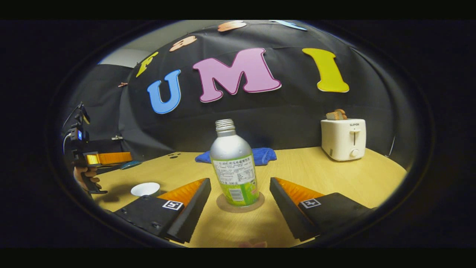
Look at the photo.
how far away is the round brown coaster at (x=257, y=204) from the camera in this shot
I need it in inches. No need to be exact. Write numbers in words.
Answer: Eight inches
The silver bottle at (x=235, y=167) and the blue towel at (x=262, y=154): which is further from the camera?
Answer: The blue towel
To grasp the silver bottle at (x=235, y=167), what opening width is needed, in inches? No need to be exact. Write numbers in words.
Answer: Three inches
